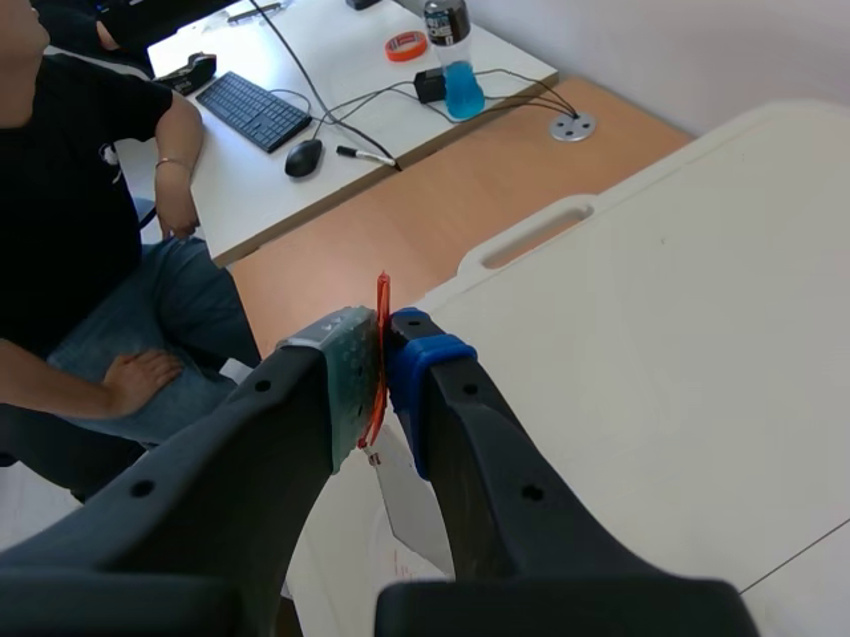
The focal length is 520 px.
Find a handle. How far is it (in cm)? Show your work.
Location: (574, 209)
Edge pixels: (459, 274), (595, 196)
Apparent size = √((595 − 459)² + (274 − 196)²) = 157 px
Physical size ≈ 13.8 cm
Distance from the camera = focal length × physical size ÷ apparent size = 520 × 13.8 ÷ 157 = 45.7 cm
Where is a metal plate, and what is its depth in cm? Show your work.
Location: (567, 129)
Edge pixels: (550, 127), (595, 127)
Apparent size = 595 − 550 = 45 px
Physical size ≈ 7.2 cm
Distance from the camera = focal length × physical size ÷ apparent size = 520 × 7.2 ÷ 45 = 83.2 cm
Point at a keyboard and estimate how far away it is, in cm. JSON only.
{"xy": [267, 120], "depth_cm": 107.4}
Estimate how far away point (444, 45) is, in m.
0.833
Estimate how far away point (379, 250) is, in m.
0.792
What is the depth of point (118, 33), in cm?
105.4
